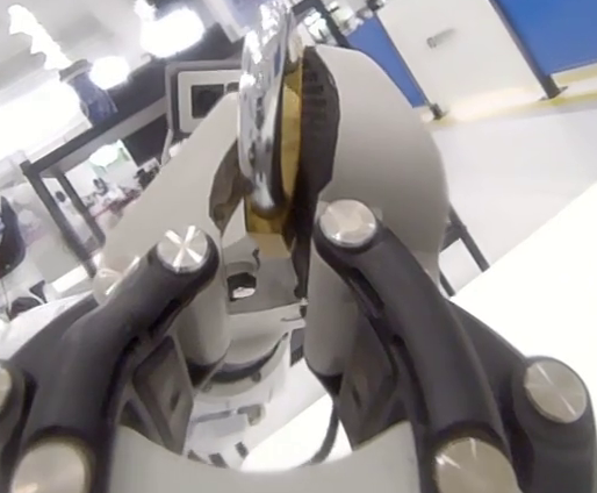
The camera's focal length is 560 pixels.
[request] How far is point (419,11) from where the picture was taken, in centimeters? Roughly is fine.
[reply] It's roughly 390 centimeters from the lens.
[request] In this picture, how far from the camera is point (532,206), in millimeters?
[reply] Maybe 2423 millimeters.
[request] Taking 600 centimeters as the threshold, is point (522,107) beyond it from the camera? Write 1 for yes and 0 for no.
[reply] 0
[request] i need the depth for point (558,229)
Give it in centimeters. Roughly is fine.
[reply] 69 centimeters.
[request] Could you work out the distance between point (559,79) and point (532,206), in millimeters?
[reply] I'd say 1378 millimeters.
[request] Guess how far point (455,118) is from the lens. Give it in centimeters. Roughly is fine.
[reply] Roughly 445 centimeters from the viewpoint.
